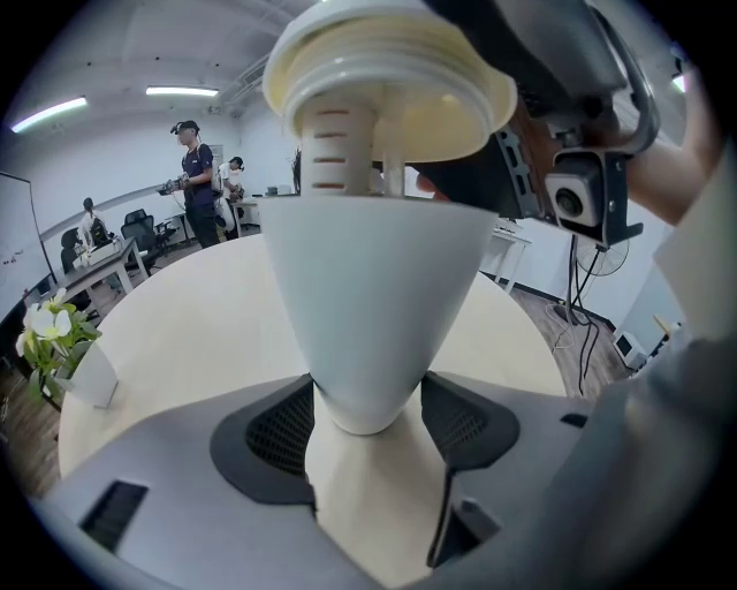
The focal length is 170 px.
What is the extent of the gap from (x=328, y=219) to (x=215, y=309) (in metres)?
0.34

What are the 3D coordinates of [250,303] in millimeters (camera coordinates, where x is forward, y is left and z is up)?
(273, 207, -22)

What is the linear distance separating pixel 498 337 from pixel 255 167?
4.93 metres

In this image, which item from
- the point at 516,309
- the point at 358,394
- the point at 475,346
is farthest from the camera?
the point at 516,309

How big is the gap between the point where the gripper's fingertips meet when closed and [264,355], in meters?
0.16

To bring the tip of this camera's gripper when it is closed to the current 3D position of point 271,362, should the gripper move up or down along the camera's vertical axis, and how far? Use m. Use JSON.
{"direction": "down", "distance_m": 0.031}

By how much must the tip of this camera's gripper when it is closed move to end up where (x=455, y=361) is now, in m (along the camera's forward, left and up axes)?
(0.086, -0.102, -0.035)

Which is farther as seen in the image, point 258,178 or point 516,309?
point 258,178

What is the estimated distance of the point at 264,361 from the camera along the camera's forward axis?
182 mm

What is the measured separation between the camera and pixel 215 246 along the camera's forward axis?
1.762 ft

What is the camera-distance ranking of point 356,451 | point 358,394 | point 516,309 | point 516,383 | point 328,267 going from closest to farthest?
point 328,267 → point 358,394 → point 356,451 → point 516,383 → point 516,309

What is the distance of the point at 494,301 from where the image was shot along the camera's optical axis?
31.8 centimetres

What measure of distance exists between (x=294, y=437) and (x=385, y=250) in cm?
9.0

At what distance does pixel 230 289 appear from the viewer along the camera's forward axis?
0.30 metres

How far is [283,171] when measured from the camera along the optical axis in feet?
9.38

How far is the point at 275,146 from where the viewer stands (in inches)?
105.12

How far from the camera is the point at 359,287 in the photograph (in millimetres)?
39

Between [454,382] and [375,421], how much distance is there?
5.8cm

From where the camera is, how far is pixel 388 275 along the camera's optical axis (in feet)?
0.12

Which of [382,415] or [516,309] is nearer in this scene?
[382,415]

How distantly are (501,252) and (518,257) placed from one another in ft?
0.82

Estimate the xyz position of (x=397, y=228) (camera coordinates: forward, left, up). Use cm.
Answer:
(3.1, -0.6, 1.2)

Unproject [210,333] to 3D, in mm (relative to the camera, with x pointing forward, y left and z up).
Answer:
(204, 237, -63)

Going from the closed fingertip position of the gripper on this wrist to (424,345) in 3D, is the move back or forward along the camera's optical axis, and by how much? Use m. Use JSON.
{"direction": "back", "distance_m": 0.054}

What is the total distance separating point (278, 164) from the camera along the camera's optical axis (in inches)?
111.35

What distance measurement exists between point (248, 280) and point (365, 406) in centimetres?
37.8

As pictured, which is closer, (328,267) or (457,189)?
(328,267)
